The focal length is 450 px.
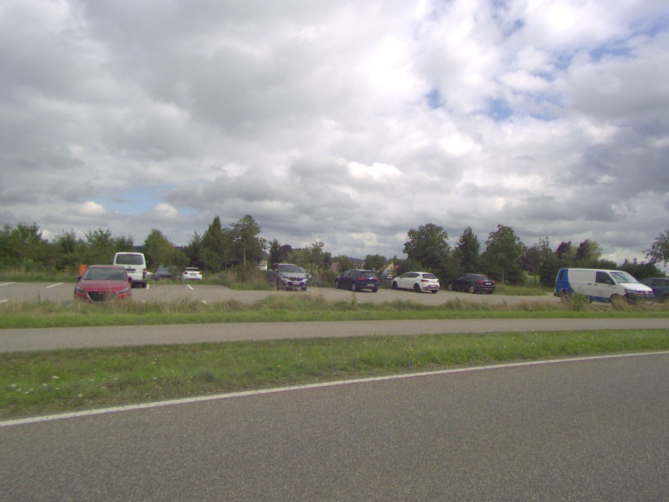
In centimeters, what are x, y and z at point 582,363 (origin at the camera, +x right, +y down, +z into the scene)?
(368, 161, 688)

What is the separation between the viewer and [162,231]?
5662 centimetres

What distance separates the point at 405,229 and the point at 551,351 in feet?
110

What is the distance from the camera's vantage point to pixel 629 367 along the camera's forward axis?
675 centimetres

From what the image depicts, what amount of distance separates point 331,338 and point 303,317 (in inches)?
121

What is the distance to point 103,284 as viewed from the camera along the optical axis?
14113 mm

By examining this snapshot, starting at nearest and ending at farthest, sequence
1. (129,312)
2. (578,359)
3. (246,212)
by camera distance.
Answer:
(578,359), (129,312), (246,212)

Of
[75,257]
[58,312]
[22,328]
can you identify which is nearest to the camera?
[22,328]

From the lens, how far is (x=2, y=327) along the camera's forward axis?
842 cm

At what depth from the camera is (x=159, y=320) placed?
10.5 m

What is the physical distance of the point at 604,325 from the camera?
535 inches

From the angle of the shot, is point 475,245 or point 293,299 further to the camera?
point 475,245

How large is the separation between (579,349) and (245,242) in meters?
25.4

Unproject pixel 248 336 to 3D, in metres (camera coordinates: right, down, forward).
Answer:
(-1.69, 1.62, 8.69)

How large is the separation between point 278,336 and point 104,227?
46.0 m

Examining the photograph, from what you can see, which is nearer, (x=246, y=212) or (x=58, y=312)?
(x=58, y=312)

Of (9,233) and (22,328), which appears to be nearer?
(22,328)

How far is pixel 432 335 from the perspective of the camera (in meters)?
10.2

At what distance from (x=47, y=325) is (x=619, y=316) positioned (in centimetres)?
1785

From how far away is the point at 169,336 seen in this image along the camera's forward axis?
849cm

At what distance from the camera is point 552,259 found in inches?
1815

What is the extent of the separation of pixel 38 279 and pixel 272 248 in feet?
113

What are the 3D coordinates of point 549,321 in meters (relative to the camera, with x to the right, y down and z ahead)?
(6.51, 2.08, 14.05)
